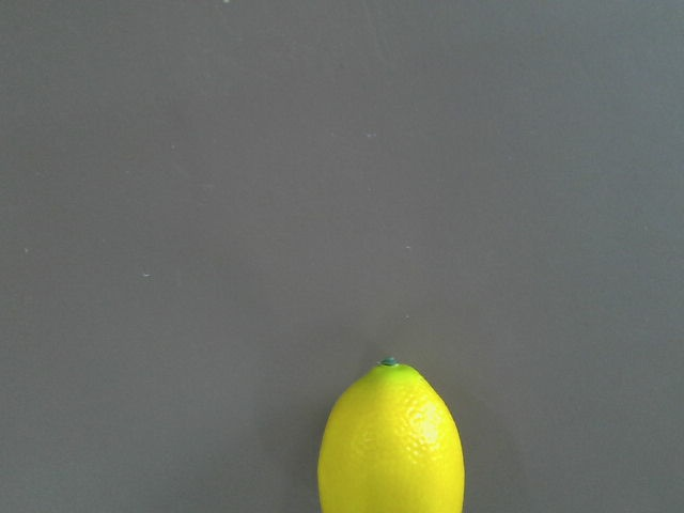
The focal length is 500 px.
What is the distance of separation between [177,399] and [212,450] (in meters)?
0.032

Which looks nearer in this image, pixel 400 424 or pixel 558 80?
pixel 400 424

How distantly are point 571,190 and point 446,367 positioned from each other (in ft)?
0.353

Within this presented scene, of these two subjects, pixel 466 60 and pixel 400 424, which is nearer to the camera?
pixel 400 424

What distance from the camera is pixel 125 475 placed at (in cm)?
25.4

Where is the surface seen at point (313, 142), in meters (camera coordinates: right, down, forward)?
(-0.014, -0.056, 0.240)

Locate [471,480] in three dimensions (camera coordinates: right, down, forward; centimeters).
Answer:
(6.7, 11.5, 25.9)

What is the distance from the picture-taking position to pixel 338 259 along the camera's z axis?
0.808 feet

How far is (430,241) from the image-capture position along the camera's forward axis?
0.808ft

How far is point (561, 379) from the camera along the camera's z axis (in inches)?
10.05

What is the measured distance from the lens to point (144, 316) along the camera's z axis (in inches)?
9.70

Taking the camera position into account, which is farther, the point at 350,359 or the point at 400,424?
the point at 350,359

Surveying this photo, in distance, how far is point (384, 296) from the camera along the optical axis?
0.816 ft

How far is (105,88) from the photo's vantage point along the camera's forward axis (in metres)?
0.235

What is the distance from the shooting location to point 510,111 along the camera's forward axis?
0.241 m

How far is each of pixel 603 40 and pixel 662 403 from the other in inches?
7.34

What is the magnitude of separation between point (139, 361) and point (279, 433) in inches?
3.11

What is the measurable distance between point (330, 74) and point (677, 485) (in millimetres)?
279

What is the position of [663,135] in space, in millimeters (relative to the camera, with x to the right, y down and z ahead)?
(158, -61, 244)

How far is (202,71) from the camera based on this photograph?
23.5 cm

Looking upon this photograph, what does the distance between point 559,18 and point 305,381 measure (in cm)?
21.6
